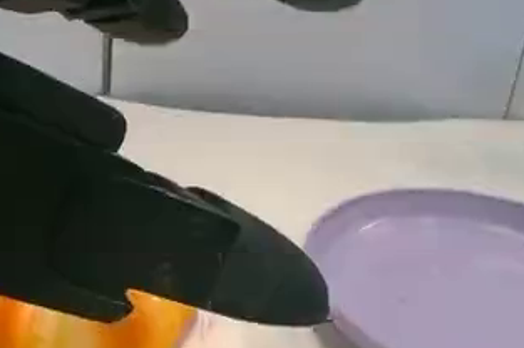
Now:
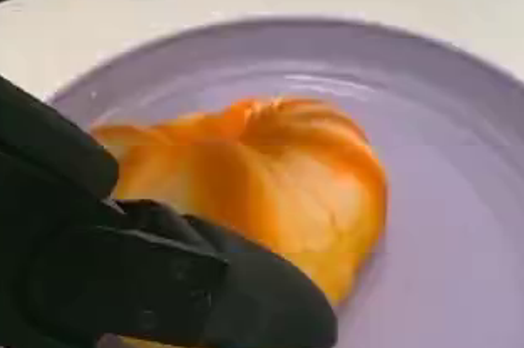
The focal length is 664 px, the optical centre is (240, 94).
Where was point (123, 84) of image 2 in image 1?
[366, 215]
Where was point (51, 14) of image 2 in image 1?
[291, 173]
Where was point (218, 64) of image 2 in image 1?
[424, 217]
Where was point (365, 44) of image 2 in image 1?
out of view
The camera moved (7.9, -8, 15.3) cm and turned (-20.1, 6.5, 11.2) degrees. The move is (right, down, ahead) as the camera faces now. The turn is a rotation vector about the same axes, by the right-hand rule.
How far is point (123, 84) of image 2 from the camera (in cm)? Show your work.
Match in image 1: (366, 215)
Lens distortion: small
With the camera's turn undone = (366, 215) rotated by (20.1, -6.5, -11.2) degrees = (287, -38)
Parallax in x = 287 - 123 = 164 px
Pixels from centre = 287 - 240 = 47 px
Depth = (focal length * move right - pixels from centre * move ahead) / parallax = (664 * 7.9 - 47 * 15.3) / 164 = (5245.6 - 719.1) / 164 = 4526.5 / 164 = 27.6 cm
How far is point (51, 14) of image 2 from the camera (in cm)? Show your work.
Match in image 1: (291, 173)
Lens distortion: small
With the camera's turn undone = (291, 173) rotated by (20.1, -6.5, -11.2) degrees = (207, -66)
Parallax in x = 207 - 51 = 156 px
Pixels from centre = 207 - 240 = -33 px
Depth = (focal length * move right - pixels from centre * move ahead) / parallax = (664 * 7.9 - (-33) * 15.3) / 156 = (5245.6 - (-504.9)) / 156 = 5750.5 / 156 = 36.9 cm
